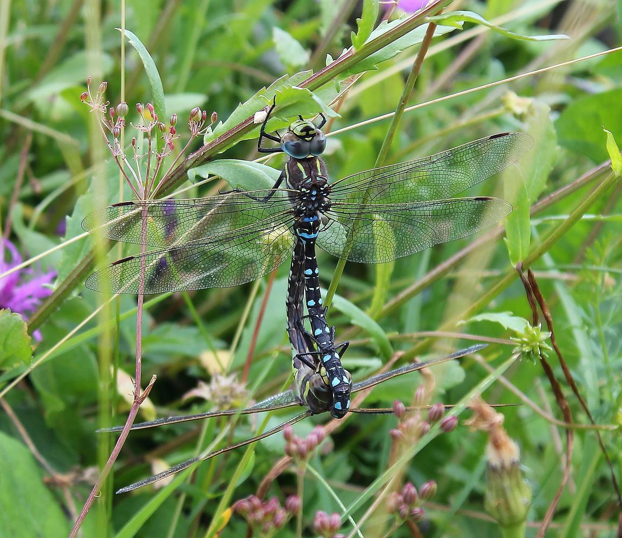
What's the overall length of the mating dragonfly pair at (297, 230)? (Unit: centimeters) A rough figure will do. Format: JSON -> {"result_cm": 10}
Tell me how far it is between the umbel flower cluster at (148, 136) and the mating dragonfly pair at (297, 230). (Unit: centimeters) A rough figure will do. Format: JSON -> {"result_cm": 5}
